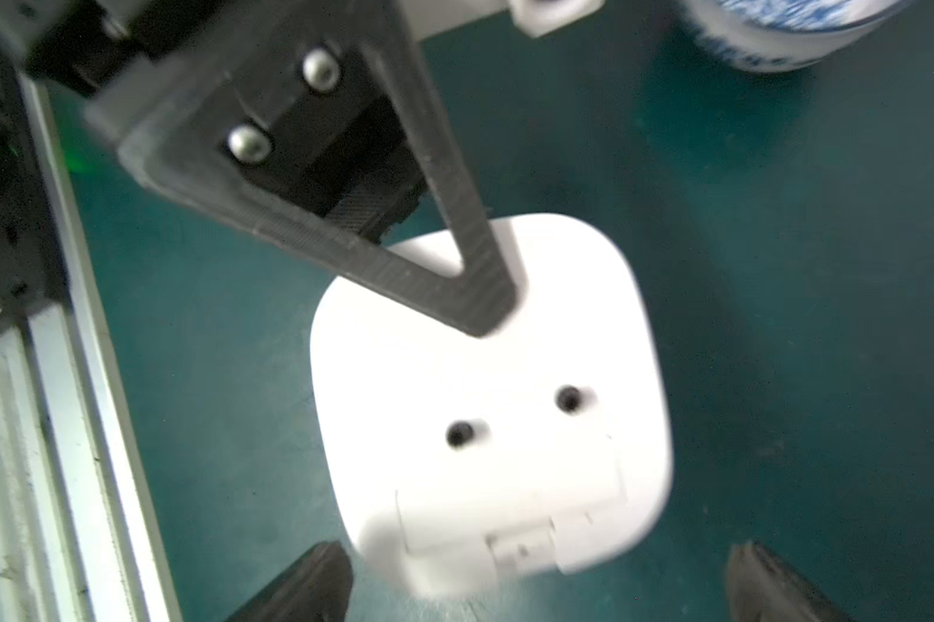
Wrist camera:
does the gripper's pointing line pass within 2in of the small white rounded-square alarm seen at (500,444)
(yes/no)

Yes.

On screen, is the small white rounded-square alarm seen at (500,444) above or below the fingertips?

Above.

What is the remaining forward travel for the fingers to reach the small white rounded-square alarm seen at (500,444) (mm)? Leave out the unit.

20

